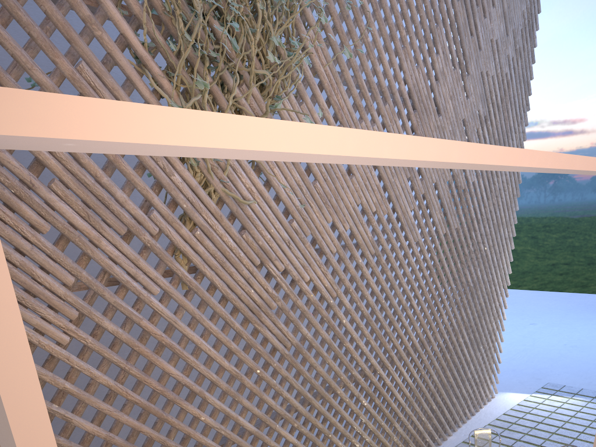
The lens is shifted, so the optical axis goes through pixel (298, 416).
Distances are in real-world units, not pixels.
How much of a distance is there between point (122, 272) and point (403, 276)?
193 centimetres

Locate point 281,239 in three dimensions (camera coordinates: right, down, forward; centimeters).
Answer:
(-7, -76, 207)

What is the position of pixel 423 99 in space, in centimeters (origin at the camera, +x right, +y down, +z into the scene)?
(72, -181, 274)

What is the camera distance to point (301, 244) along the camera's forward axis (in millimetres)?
2173

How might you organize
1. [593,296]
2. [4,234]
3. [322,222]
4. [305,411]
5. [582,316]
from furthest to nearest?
[593,296] → [582,316] → [305,411] → [322,222] → [4,234]

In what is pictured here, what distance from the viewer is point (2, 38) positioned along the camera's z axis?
1.17 meters

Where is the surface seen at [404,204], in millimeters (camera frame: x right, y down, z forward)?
(629, -1249, 2820)

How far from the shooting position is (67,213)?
4.50 ft

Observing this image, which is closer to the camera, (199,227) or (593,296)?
(199,227)

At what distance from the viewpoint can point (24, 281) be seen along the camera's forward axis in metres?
1.32

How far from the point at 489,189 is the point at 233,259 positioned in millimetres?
2816

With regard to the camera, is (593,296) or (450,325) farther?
(593,296)

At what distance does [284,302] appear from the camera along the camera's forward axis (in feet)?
7.13

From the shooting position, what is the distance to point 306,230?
7.18 ft

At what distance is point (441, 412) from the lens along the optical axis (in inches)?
163

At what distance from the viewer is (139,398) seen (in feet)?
5.53

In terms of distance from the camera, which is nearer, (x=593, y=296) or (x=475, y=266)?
(x=475, y=266)

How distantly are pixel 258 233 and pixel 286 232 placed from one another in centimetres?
20

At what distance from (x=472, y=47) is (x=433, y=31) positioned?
559mm

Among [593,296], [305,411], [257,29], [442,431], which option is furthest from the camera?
[593,296]

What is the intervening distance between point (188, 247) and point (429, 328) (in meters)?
2.35

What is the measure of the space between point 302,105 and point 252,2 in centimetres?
39

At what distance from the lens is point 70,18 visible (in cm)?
250
